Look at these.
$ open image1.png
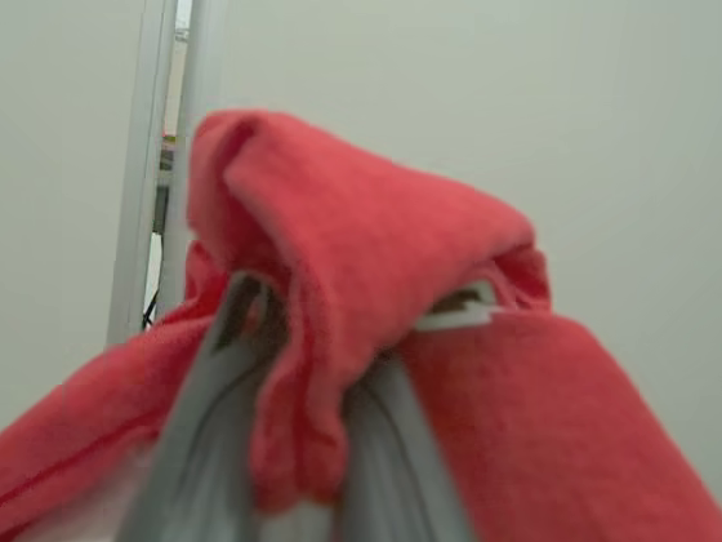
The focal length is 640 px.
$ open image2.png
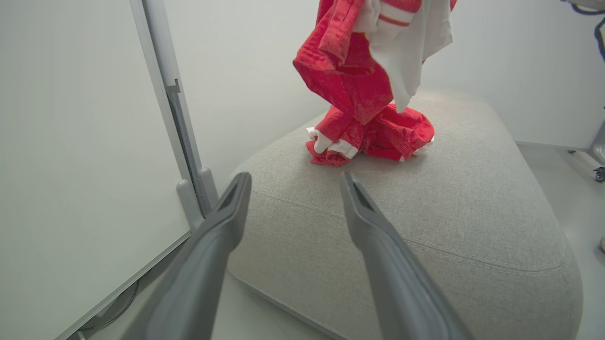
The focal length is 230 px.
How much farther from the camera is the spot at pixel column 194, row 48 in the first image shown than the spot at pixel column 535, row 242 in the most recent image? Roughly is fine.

0.32 m

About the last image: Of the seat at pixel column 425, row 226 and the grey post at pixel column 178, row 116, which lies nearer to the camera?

The seat

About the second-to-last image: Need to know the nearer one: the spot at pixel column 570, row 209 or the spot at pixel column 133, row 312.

The spot at pixel column 133, row 312

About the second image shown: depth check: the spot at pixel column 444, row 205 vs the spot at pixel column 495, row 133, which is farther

The spot at pixel column 495, row 133

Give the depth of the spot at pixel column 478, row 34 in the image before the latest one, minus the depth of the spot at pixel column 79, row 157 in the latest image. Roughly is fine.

0.28 m

